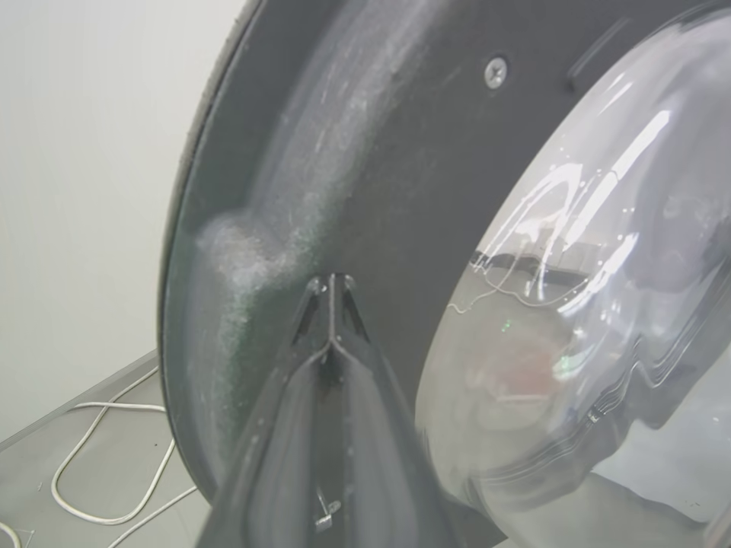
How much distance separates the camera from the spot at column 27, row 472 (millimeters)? 603
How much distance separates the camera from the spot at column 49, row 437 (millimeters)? 657
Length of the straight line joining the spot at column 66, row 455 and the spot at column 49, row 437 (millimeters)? 65
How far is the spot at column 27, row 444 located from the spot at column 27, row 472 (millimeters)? 58
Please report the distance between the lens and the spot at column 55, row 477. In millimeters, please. 597
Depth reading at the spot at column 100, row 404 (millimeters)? 708
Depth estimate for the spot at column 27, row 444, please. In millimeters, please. 639
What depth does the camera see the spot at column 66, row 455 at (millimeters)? 631
